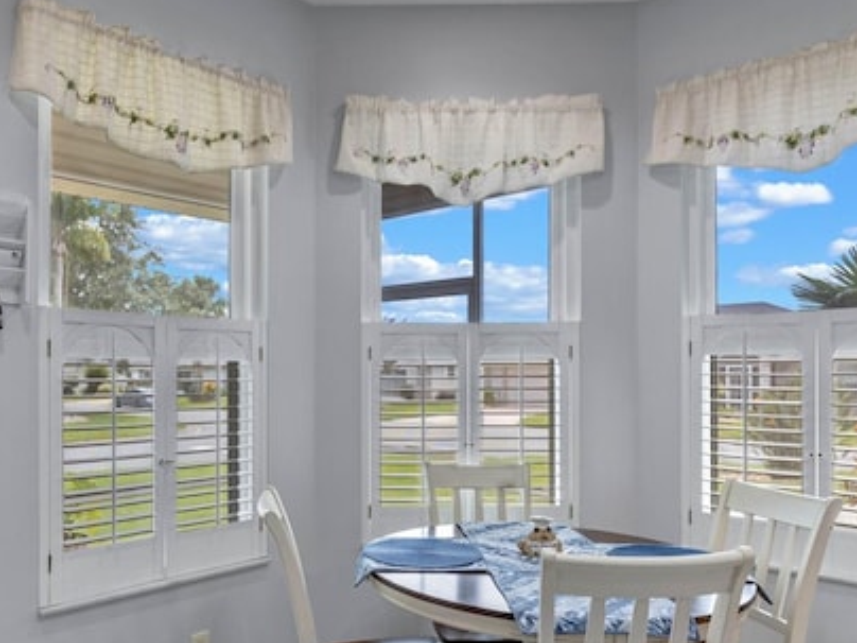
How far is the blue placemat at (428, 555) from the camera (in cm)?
220.3
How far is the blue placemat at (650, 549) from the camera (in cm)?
226.6
